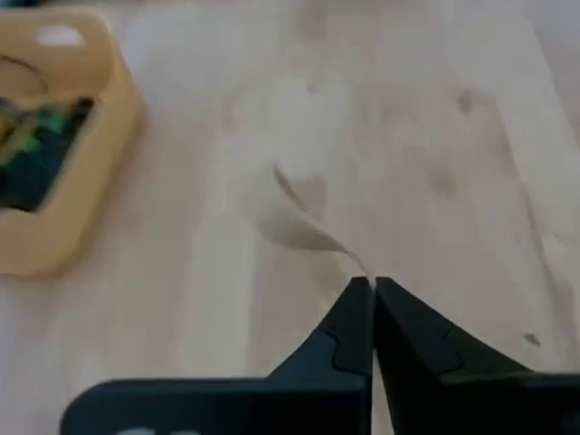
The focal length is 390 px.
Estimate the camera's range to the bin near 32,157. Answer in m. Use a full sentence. Seen from the camera, the bin near 32,157 lies at a depth of 0.308 m.
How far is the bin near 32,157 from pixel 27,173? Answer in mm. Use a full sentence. The 3D distance between the bin near 32,157 and pixel 27,173 comes to 14 mm.
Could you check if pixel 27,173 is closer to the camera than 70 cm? yes
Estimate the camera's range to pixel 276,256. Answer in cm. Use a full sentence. The range from the camera to pixel 276,256 is 26.6 cm.
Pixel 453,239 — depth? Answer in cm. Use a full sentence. From the viewpoint of this photo, pixel 453,239 is 24.5 cm away.
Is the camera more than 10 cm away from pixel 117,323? yes
